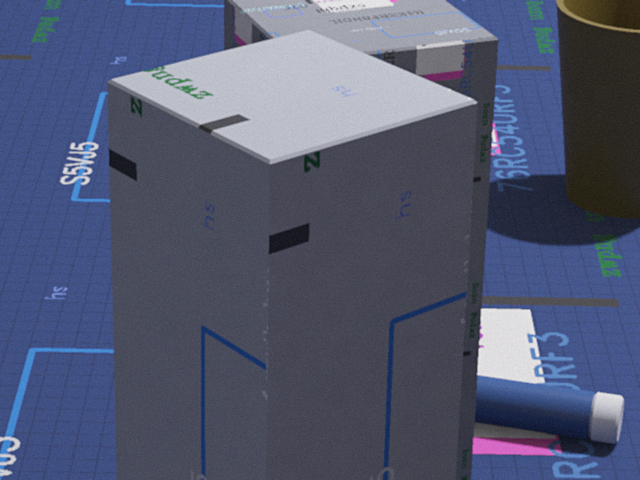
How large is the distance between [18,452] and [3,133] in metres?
0.314

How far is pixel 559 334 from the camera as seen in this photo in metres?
0.844

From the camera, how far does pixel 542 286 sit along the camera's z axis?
88.5 centimetres

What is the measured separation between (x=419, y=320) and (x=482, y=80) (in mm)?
117

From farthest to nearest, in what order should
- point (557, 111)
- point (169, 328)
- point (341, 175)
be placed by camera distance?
1. point (557, 111)
2. point (169, 328)
3. point (341, 175)

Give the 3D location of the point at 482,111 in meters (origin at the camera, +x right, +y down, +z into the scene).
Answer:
(0.051, -0.040, 0.637)

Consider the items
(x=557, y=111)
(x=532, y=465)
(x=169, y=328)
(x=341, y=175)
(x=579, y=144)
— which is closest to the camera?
(x=341, y=175)

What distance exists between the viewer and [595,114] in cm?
93.1

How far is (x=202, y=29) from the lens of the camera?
1181 millimetres

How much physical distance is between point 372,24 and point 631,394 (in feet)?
0.764

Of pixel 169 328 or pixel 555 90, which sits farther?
pixel 555 90

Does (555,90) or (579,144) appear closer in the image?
(579,144)

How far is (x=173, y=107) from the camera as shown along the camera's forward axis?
51.8 cm

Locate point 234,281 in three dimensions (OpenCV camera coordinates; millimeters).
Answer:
(-22, 10, 513)

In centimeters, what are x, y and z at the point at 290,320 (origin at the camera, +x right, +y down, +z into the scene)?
(-0.7, 2.0, 51.1)

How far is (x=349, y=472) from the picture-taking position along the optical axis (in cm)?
54.6

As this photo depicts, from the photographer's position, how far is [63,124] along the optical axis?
1043 millimetres

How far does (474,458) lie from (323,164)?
27.8cm

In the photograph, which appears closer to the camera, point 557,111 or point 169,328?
point 169,328

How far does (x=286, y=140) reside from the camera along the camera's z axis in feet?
1.640

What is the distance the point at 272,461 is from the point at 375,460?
0.125ft

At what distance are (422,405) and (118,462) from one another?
0.303 feet

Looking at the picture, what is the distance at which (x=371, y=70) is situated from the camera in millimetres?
546
